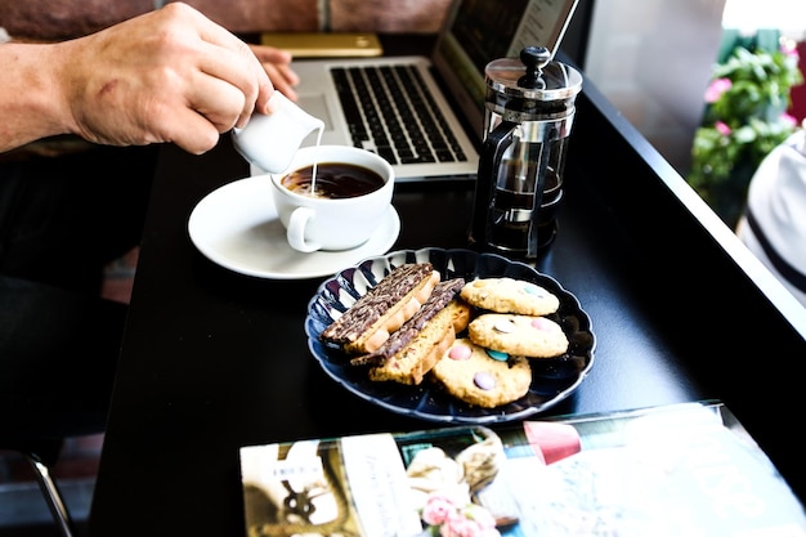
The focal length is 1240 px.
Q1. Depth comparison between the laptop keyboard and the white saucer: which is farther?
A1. The laptop keyboard.

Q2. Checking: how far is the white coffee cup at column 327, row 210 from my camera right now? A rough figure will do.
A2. 89cm.

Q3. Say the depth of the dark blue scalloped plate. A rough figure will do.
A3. 78cm.

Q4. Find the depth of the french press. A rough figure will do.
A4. 95cm.

